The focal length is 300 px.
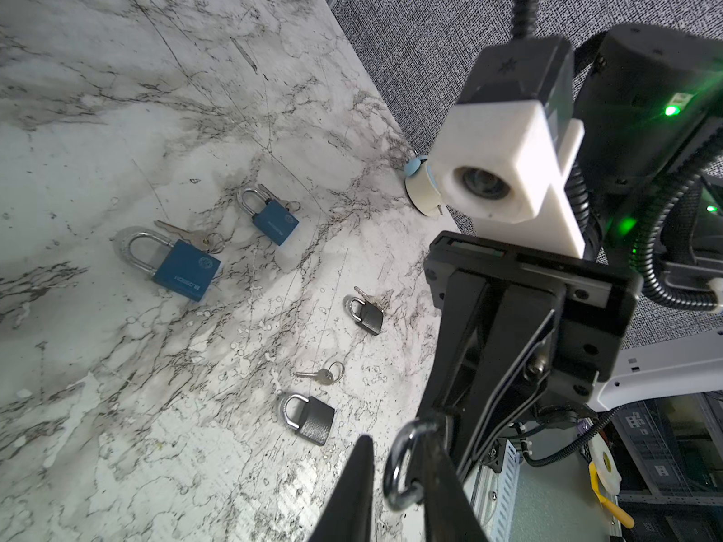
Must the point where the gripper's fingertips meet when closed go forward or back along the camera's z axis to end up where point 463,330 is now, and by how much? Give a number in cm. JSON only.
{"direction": "forward", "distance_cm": 3.9}

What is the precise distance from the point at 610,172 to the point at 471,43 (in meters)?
0.548

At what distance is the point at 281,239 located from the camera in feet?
1.070

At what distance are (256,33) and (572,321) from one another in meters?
0.508

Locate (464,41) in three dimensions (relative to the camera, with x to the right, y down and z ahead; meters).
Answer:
(0.198, -0.405, 0.563)

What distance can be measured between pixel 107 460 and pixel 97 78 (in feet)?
0.910

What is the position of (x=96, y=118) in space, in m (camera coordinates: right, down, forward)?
(-0.208, -0.113, 0.272)

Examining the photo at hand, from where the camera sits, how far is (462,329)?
13.2 cm

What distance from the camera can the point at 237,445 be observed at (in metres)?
0.243

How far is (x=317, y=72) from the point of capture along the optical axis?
0.502m

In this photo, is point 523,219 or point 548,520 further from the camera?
point 548,520

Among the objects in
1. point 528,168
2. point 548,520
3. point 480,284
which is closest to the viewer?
point 528,168

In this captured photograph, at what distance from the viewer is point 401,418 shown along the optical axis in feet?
1.155

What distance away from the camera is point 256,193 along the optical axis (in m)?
0.334

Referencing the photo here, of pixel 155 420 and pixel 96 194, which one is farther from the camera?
pixel 96 194

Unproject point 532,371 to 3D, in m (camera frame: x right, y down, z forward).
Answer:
(0.085, 0.047, 0.141)

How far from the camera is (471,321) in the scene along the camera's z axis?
132 mm

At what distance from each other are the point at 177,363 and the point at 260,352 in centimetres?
6.2

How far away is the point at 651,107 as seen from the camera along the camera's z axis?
0.123m

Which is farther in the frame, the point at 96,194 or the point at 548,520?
the point at 548,520

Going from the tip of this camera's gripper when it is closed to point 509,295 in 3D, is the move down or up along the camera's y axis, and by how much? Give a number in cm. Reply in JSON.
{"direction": "up", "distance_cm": 4.3}

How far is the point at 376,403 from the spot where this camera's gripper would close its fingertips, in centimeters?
26.1

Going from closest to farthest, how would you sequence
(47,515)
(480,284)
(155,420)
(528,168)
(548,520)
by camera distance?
(528,168)
(480,284)
(47,515)
(155,420)
(548,520)

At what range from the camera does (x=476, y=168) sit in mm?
90

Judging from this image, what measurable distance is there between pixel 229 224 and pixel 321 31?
1.428 ft

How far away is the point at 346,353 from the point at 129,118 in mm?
280

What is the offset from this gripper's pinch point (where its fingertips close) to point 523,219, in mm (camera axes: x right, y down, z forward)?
(43, -69, 3)
